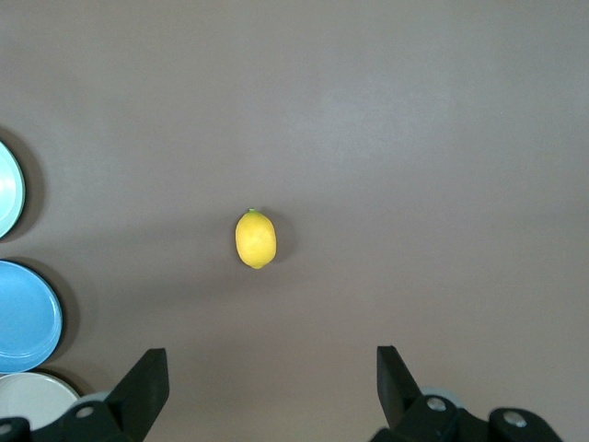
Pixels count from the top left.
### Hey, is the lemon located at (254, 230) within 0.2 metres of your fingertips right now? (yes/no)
No.

